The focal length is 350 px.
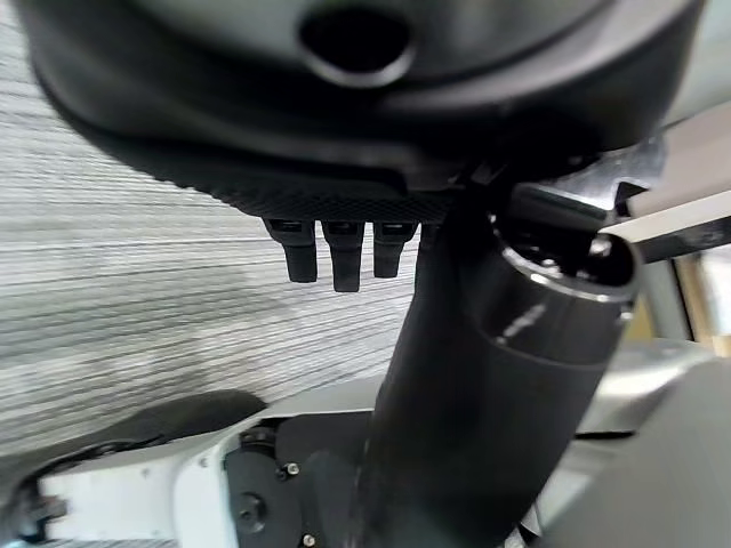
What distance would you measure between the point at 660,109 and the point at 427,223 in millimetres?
44

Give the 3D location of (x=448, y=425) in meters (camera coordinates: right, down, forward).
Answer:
(0.013, 0.027, 0.067)

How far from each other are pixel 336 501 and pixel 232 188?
10.0cm

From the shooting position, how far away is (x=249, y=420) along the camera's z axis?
0.124 meters

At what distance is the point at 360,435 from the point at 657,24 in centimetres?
11.4

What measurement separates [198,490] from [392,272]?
106mm

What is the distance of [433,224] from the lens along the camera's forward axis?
0.082 meters

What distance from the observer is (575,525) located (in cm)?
8.5

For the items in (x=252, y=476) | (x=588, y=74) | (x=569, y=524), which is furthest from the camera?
(x=252, y=476)

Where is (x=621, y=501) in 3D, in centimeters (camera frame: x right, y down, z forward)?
(6.3, 5.6, 8.9)

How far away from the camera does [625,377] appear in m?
0.144

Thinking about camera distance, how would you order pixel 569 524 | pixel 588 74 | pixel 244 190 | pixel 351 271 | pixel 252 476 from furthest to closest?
1. pixel 351 271
2. pixel 252 476
3. pixel 569 524
4. pixel 244 190
5. pixel 588 74

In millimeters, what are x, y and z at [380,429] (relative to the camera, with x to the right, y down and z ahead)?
(0, 32, 79)

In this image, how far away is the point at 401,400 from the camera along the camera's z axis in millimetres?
73

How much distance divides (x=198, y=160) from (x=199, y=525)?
0.413ft

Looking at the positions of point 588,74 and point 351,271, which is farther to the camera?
point 351,271

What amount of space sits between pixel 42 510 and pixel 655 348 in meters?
0.312

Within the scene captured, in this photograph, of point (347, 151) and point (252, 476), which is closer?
point (347, 151)

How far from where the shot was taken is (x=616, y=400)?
0.136 metres

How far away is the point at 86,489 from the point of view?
158mm

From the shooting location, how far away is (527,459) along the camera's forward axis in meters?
0.064

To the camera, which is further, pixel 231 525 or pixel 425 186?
pixel 231 525

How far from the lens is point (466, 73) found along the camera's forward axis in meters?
0.044
